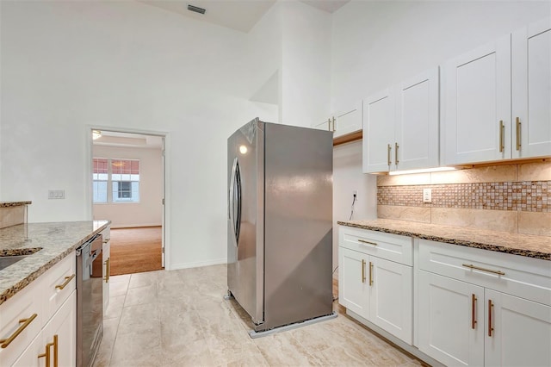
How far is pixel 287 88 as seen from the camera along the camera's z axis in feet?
11.0

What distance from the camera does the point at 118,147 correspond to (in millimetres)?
8250

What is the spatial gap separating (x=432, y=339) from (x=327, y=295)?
943 mm

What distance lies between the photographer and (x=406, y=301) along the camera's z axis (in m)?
1.83

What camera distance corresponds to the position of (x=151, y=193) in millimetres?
8680

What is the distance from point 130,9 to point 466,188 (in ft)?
15.4

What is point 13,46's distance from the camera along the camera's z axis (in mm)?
3166

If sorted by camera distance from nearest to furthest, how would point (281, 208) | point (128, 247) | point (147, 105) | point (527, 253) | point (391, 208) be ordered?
point (527, 253), point (281, 208), point (391, 208), point (147, 105), point (128, 247)

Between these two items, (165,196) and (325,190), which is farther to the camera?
(165,196)

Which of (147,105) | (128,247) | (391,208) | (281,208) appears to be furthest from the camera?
(128,247)

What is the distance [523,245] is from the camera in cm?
137

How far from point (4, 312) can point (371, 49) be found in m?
3.51

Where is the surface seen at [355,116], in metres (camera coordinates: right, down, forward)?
(0.82, -0.68, 2.64)

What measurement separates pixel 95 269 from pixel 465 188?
275 centimetres

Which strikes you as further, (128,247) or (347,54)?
(128,247)

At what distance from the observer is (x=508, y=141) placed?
1559mm

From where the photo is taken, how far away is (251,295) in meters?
2.24

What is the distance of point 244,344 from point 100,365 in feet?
3.25

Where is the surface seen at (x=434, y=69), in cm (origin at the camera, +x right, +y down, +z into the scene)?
(118, -85, 193)

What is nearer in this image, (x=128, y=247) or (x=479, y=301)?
(x=479, y=301)

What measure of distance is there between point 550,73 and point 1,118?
5.06m

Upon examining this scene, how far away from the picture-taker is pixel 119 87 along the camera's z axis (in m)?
3.64

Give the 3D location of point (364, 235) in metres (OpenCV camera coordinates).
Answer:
(0.75, 0.44, 2.18)
